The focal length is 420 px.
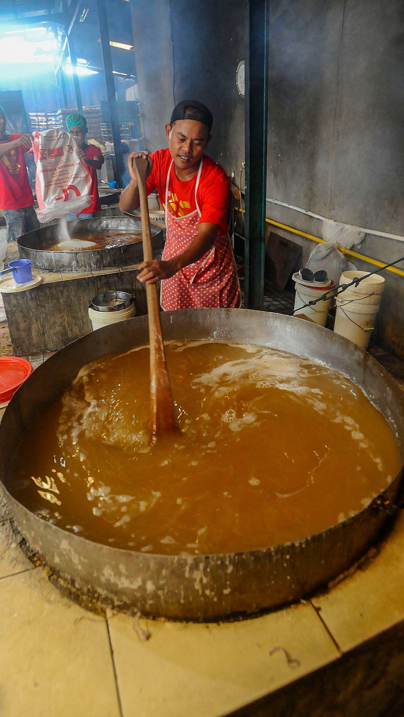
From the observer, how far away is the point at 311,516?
5.18 feet

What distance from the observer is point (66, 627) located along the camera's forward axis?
1.33 m

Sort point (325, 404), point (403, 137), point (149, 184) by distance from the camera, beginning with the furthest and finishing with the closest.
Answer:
1. point (403, 137)
2. point (149, 184)
3. point (325, 404)

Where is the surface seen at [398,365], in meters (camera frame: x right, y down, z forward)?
(1.93, 0.06, 4.08)

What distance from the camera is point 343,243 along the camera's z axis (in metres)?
4.74

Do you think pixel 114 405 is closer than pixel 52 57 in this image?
Yes

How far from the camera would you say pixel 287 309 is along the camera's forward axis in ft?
18.0

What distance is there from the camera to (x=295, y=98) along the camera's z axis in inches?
212

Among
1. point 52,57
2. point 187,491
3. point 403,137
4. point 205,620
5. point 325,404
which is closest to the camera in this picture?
point 205,620

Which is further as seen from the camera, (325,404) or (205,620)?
(325,404)

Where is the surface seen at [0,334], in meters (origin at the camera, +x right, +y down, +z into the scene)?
(-2.56, -0.30, 5.28)

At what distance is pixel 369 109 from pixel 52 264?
360 cm

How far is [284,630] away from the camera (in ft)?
4.26

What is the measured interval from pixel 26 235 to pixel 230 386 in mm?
3825

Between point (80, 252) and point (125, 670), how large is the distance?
3838mm

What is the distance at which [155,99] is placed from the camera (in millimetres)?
10586

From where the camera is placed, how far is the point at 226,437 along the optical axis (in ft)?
6.59

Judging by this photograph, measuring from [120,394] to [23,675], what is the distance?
54.8 inches

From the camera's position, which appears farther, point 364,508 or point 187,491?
point 187,491

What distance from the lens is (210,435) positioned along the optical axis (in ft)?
6.67

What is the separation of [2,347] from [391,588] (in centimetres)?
477

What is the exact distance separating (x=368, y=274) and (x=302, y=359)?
1457mm

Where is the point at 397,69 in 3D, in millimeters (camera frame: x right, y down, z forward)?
(1750, -2601, 3727)
